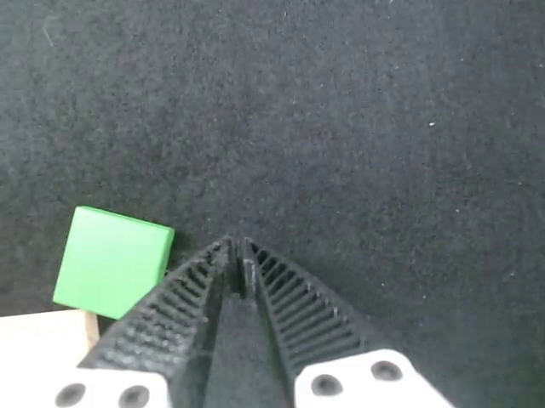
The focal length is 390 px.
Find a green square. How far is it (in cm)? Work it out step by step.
Position in the image: (116, 254)
Endpoints: (100, 315), (126, 217)
Apparent size = √((126 - 100)² + (315 - 217)²) = 101 px
True size ≈ 3.6 cm
Distance = focal length · true size / apparent size = 390 · 3.6 / 101 = 13.9 cm
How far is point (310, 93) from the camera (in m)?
0.142
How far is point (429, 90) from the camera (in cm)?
13.9
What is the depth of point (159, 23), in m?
0.146
